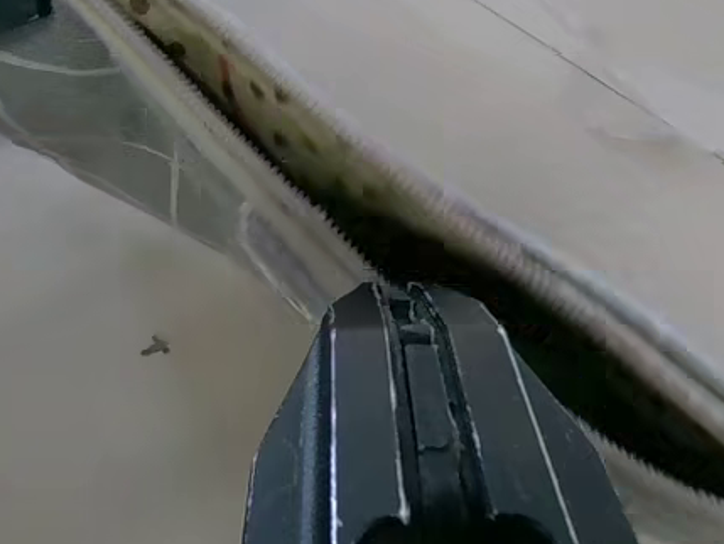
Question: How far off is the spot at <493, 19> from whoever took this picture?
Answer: Around 0.304 metres.

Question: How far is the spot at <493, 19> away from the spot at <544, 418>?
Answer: Looks like 0.275 metres.

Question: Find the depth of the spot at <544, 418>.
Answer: Estimated at 0.066 metres.

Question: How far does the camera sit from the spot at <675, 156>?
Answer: It's about 0.275 metres away.

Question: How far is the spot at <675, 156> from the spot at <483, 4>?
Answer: It's about 0.111 metres.

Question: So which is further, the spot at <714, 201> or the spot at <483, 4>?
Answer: My answer is the spot at <483, 4>.

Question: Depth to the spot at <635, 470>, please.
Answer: 0.090 metres from the camera.

